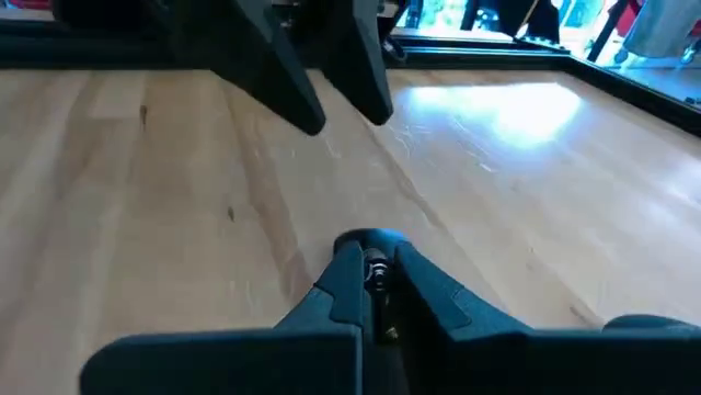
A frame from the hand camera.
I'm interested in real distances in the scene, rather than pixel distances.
the point at (x=341, y=42) distance from the point at (x=334, y=117) = 13.1 centimeters.
proximity winner the point at (x=341, y=42) vs the point at (x=334, y=117) = The point at (x=341, y=42).
the point at (x=439, y=97) depth = 36.8 centimeters.
foreground pick, the point at (x=67, y=289) vs the point at (x=684, y=26) = The point at (x=67, y=289).
direct distance the point at (x=67, y=289)–the point at (x=439, y=97) = 33.7 centimeters.
